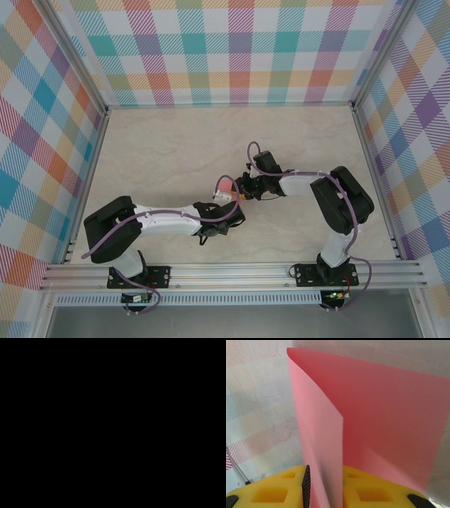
<question>How far the fingers are from the half-folded paper plane at (x=384, y=417)?
A: 4.1cm
B: 2.8cm</question>
<answer>A: 4.1cm</answer>
